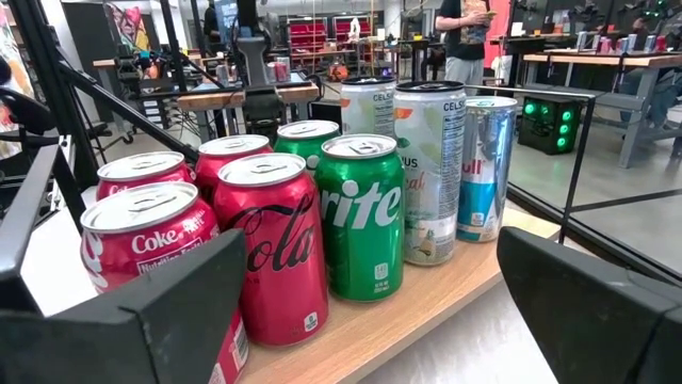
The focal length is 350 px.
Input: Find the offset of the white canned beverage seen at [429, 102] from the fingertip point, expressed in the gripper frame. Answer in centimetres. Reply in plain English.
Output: 5.5 centimetres right, 2.7 centimetres up and 16.9 centimetres forward to reach the white canned beverage seen at [429, 102].
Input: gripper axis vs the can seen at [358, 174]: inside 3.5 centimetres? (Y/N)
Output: Y.
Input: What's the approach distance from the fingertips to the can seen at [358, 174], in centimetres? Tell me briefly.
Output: 12.6 centimetres forward.
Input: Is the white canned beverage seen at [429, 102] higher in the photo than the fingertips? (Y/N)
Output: Y.
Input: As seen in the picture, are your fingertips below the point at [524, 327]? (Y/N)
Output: N.
